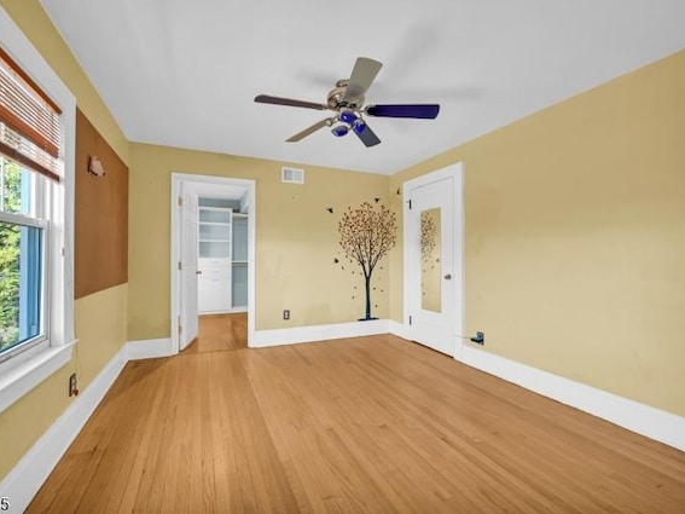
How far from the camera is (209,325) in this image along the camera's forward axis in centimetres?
481

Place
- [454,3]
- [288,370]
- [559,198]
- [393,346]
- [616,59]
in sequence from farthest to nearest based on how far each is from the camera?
[393,346], [288,370], [559,198], [616,59], [454,3]

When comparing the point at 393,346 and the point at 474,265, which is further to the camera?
the point at 393,346

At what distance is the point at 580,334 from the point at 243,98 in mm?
3163

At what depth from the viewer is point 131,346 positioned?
3.13 metres

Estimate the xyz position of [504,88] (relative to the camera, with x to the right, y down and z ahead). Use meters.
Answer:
(1.19, -1.24, 2.28)

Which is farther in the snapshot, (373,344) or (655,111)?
(373,344)

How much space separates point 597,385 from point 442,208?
212 cm

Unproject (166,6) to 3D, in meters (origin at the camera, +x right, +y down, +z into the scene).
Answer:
(-0.90, -1.26, 1.48)

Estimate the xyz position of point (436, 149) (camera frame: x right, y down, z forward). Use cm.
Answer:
(107, -123, 349)

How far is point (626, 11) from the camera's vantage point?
1584 mm

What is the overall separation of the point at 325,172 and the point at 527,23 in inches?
108

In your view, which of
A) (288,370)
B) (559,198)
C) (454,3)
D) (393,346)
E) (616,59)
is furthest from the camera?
(393,346)

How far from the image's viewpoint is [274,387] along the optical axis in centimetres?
259

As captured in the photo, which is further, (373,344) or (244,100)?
(373,344)

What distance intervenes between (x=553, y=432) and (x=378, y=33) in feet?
8.82

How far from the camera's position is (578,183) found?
7.76ft

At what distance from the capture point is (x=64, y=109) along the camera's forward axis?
168 cm

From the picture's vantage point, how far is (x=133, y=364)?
3.01 meters

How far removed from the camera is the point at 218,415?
2.11 metres

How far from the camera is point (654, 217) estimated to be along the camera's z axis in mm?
2005

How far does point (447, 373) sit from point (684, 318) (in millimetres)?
1686

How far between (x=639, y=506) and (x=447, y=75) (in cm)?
257
